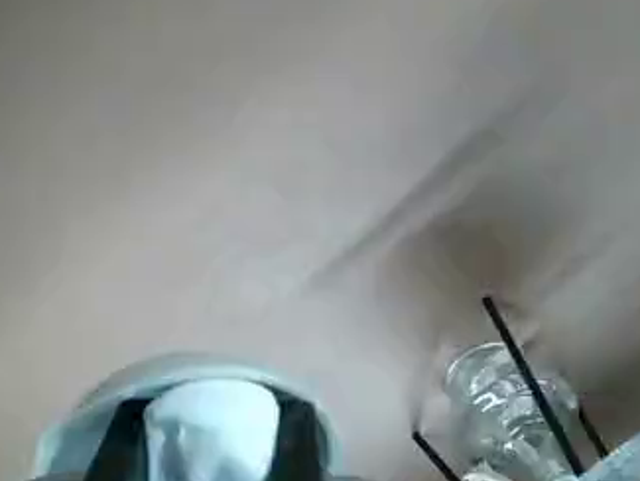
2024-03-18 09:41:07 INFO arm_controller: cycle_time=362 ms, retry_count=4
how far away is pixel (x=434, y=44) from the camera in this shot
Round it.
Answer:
Approximately 38 cm.
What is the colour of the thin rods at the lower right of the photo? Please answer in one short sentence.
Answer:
The thin rods are black.
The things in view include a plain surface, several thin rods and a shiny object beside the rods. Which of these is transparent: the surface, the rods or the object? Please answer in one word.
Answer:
Object
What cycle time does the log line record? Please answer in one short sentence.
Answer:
The recorded cycle time is 362 ms.
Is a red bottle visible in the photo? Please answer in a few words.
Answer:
No, there is none.
